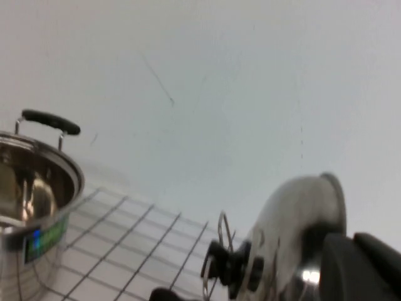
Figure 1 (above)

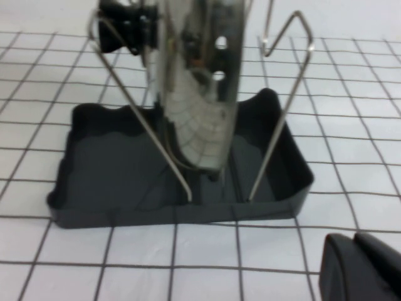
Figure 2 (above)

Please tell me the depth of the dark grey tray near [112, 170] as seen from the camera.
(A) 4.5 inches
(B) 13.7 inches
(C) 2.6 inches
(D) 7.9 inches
B

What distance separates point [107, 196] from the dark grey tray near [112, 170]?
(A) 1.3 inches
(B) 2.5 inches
A

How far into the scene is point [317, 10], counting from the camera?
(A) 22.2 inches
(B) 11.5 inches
A

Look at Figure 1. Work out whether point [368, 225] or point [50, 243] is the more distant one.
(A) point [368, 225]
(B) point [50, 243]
A

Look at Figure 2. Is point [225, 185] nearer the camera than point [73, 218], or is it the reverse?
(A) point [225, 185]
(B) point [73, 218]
B

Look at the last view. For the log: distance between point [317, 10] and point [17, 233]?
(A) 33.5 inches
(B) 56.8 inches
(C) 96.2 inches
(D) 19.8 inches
D

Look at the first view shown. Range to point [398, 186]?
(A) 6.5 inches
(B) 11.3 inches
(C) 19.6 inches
C

